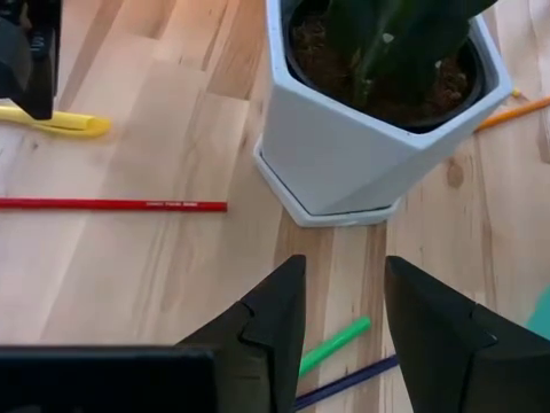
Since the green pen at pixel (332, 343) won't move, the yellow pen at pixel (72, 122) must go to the right in the image to meet it.
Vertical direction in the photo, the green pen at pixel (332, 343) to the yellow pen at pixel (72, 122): up.
